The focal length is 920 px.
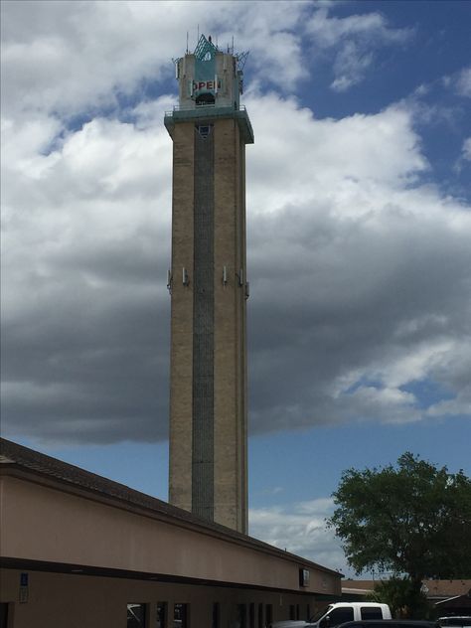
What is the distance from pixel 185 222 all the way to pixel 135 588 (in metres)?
57.2

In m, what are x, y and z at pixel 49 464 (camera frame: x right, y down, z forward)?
(-3.76, 3.04, 18.45)

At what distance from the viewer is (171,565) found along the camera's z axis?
1992 cm

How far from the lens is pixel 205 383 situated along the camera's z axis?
75.9 metres

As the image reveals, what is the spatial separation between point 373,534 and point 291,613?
47.3ft

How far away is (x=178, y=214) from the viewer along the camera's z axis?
79.4m

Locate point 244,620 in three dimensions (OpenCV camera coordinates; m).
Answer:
(0.39, 12.69, 37.88)

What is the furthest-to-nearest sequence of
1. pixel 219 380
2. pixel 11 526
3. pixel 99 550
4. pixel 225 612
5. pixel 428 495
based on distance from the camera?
1. pixel 219 380
2. pixel 428 495
3. pixel 225 612
4. pixel 99 550
5. pixel 11 526

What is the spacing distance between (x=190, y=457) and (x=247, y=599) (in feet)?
117

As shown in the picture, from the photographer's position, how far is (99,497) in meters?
15.3

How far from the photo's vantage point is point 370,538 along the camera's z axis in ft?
208

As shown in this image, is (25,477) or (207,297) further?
(207,297)

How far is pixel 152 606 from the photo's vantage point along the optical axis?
25406mm

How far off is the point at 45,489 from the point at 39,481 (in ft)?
1.50

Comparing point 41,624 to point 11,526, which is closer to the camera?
point 11,526

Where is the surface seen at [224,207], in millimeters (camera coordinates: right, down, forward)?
(-985, -9208, 78875)

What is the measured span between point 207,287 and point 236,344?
5.60 meters

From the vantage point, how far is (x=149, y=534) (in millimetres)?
18391

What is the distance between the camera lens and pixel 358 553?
6391cm

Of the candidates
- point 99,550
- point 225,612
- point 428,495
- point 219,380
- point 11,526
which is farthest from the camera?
point 219,380

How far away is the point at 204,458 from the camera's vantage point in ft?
243

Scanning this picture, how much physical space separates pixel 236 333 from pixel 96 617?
183 feet

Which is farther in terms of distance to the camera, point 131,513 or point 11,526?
point 131,513
